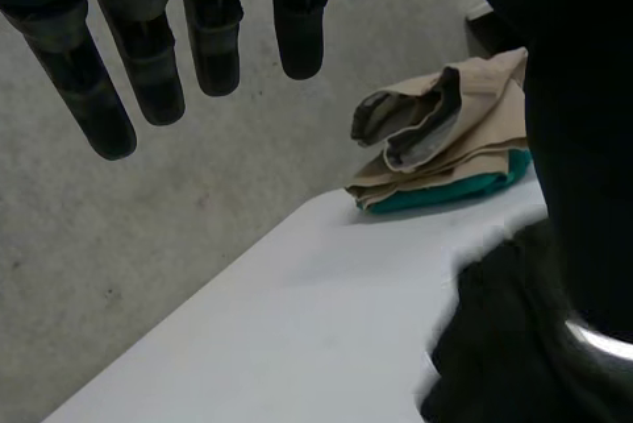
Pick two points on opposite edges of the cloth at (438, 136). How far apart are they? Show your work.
Real span: about 12.2 cm
Endpoints: (430, 75), (445, 184)
Span in pixels = sqrt((445 - 430)^2 + (184 - 75)^2) = 110 px
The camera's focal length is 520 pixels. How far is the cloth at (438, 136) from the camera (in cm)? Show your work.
Depth = focal length * real span / span in pixels = 520 * 12.2 / 110 = 57.7 cm
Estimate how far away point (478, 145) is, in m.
0.559
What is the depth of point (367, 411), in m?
0.356
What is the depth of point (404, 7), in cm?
131.2
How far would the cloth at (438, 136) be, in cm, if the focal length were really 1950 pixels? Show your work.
Depth = focal length * real span / span in pixels = 1950 * 12.2 / 110 = 216.3 cm
